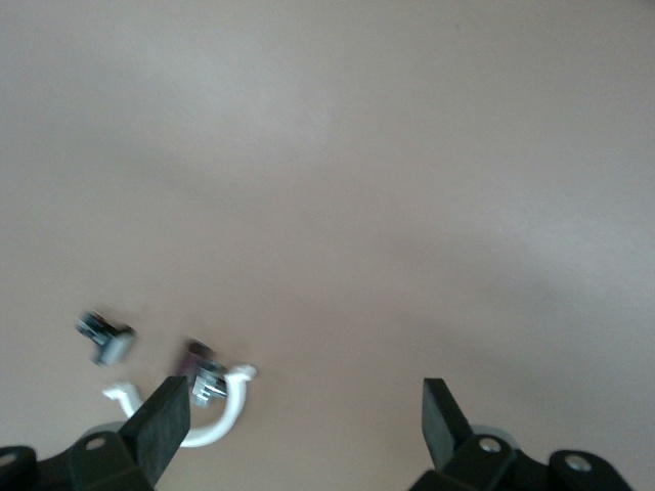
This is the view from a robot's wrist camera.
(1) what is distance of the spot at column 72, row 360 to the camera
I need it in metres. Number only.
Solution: 0.533
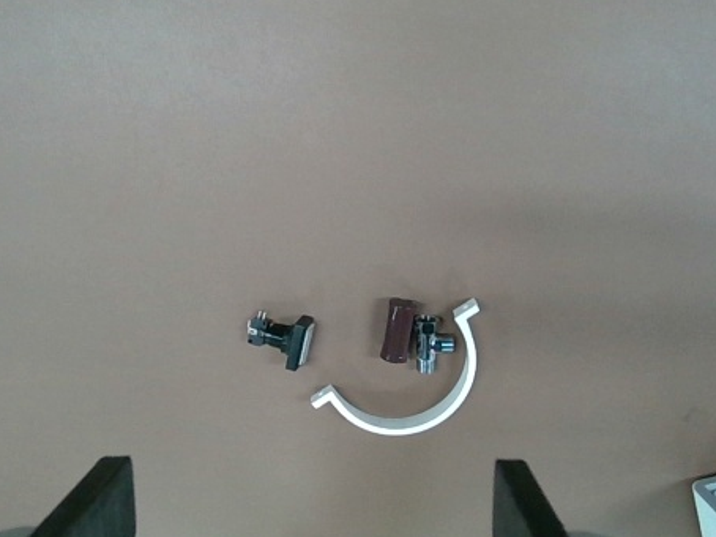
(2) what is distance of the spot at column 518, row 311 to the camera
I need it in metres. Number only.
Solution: 0.629
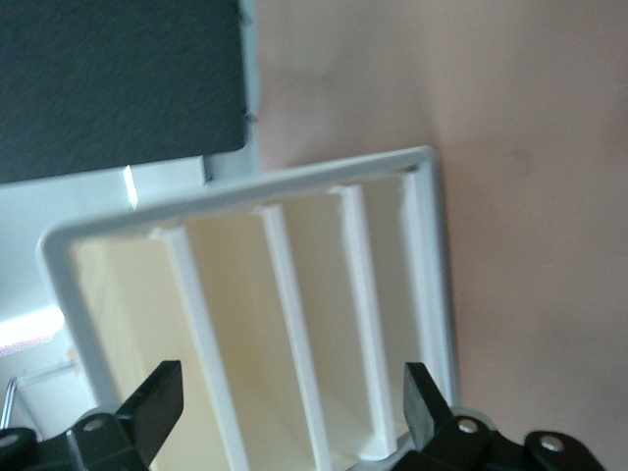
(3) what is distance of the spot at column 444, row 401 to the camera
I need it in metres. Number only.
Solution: 0.121
